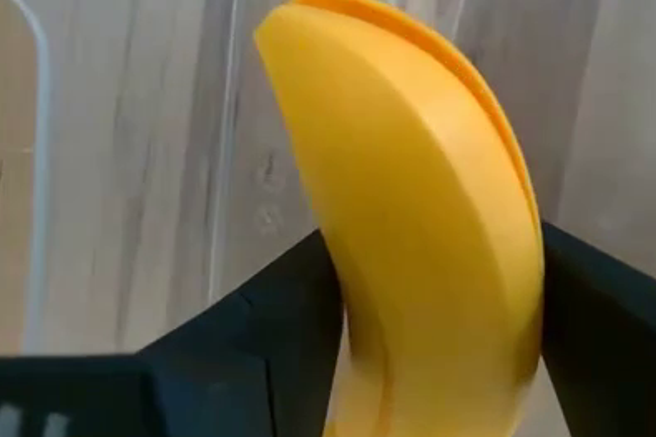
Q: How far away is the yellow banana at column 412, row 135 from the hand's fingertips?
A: 3.8 centimeters.
